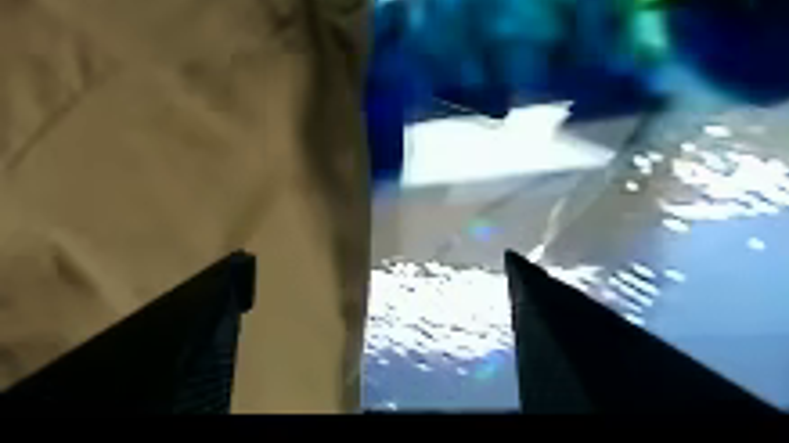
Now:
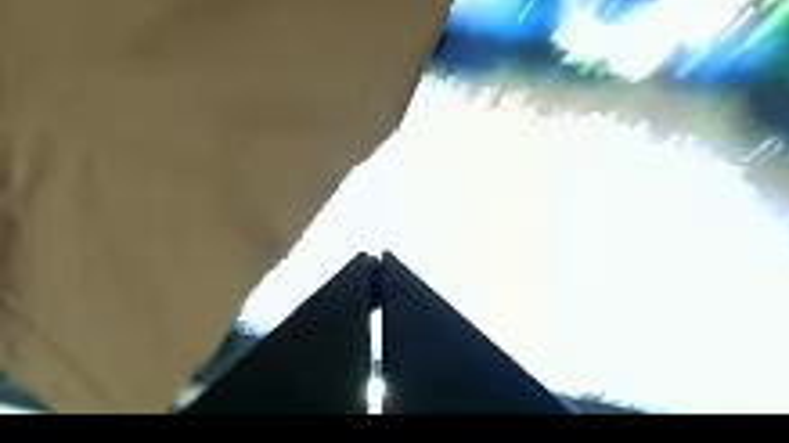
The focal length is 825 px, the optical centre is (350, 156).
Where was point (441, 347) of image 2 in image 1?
on the gripper
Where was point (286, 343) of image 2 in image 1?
on the gripper
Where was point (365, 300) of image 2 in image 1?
on the gripper
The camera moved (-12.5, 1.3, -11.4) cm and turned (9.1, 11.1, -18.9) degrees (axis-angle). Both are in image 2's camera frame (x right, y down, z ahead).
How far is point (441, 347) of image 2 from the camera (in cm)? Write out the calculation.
In image 1: it moves with the camera, so can't triangulate
Depth by eye ≈ 12.0 cm
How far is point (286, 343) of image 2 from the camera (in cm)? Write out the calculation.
In image 1: it moves with the camera, so can't triangulate
Depth by eye ≈ 12.1 cm
